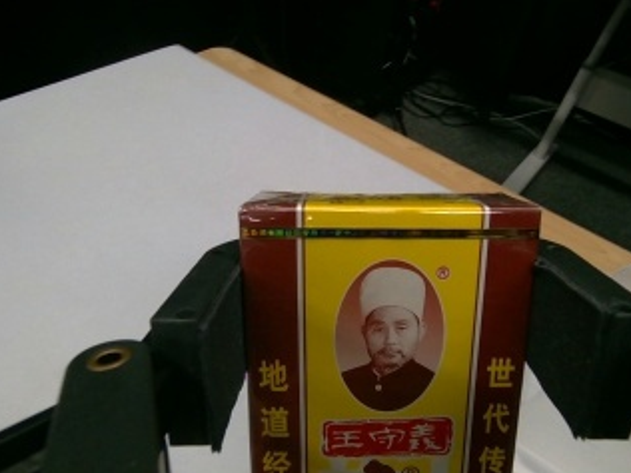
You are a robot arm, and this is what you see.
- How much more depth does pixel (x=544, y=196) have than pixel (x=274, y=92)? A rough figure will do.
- 36 inches
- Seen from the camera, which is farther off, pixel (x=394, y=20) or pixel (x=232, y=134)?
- pixel (x=394, y=20)
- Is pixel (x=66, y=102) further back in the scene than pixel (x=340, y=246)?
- yes
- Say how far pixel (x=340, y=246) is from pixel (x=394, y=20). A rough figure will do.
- 65 inches
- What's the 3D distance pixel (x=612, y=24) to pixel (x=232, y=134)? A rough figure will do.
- 48 inches
